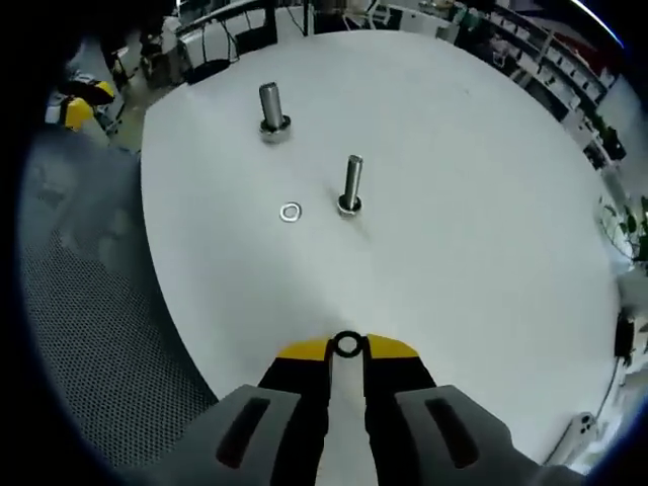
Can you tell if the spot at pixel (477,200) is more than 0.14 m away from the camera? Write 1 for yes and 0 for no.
1
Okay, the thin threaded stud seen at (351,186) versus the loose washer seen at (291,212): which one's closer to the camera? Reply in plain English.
In this photo, of the thin threaded stud seen at (351,186) and the loose washer seen at (291,212), the one closer to the camera is the thin threaded stud.
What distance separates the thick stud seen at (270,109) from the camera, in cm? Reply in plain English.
The thick stud seen at (270,109) has a depth from the camera of 17.5 cm.
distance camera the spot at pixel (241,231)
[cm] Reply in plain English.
In this image, the depth of the spot at pixel (241,231) is roughly 17.2 cm.
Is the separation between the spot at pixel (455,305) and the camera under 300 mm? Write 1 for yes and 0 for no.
1
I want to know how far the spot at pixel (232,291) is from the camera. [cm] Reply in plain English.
From the viewpoint of this photo, the spot at pixel (232,291) is 15.3 cm away.
